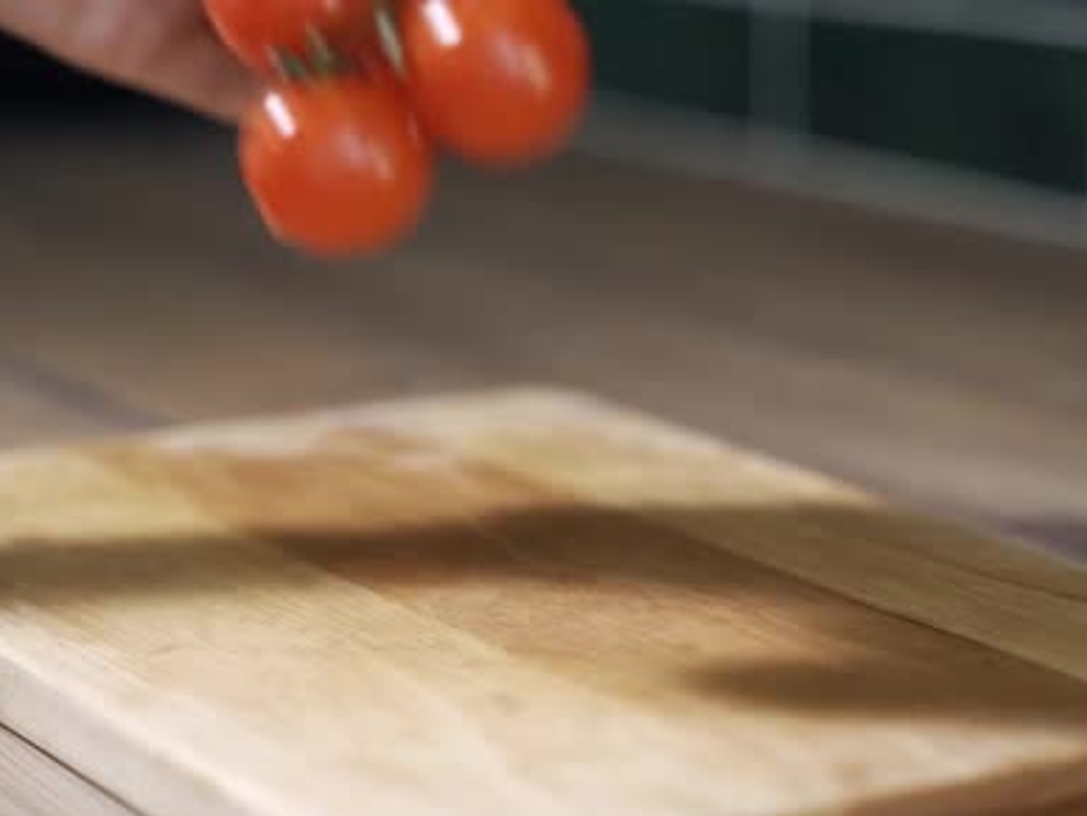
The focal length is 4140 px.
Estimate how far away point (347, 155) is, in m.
0.787
